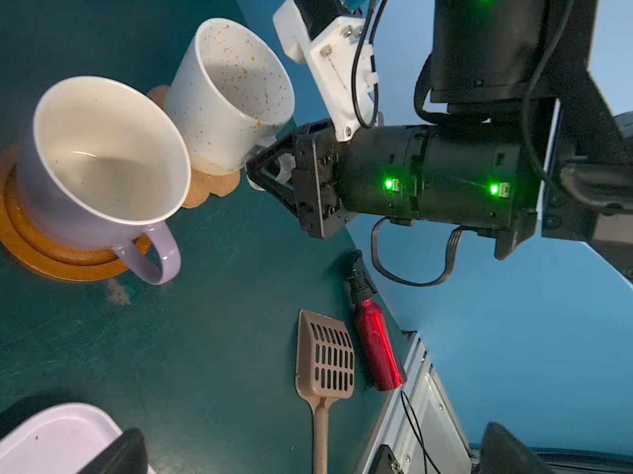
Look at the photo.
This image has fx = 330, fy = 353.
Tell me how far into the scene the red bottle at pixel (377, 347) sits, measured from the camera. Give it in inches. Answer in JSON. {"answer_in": 18}
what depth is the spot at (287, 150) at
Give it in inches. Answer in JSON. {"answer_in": 10}
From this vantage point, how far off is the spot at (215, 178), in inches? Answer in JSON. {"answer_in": 14}
